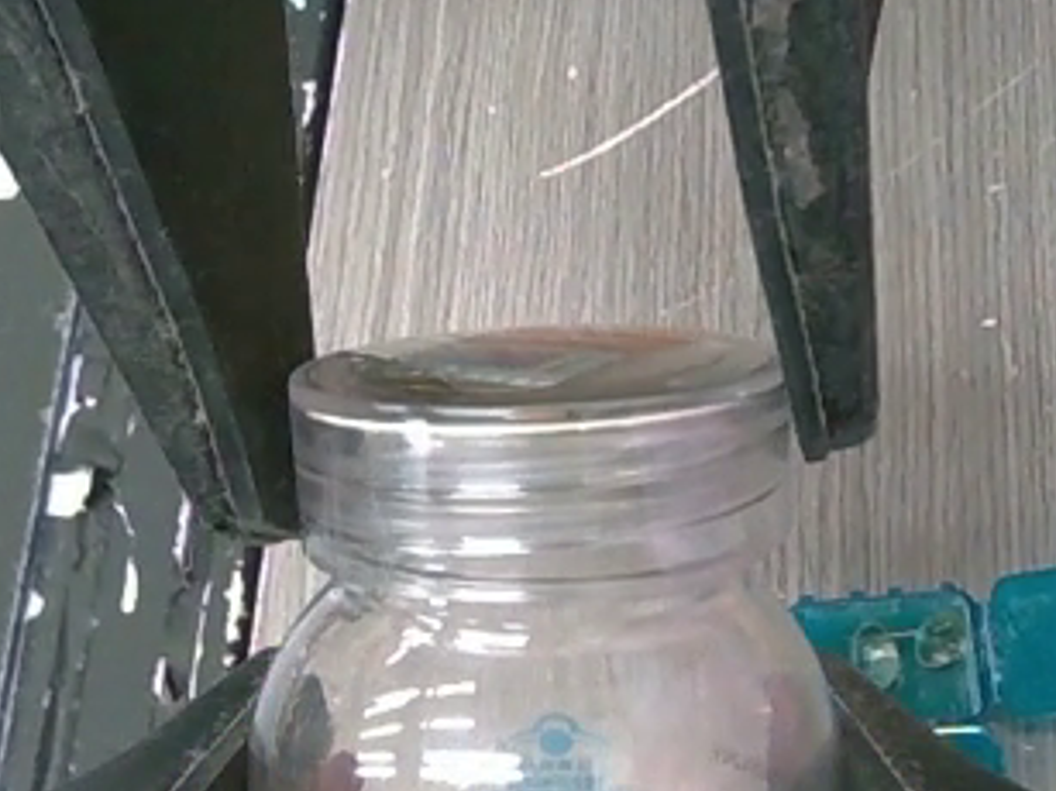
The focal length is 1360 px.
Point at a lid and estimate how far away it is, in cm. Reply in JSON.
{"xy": [497, 452], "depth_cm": 9.0}
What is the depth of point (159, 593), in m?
0.337
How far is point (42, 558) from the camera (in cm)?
34.6
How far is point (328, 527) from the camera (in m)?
0.100
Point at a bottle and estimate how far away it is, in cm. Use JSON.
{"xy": [541, 768], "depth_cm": 9.4}
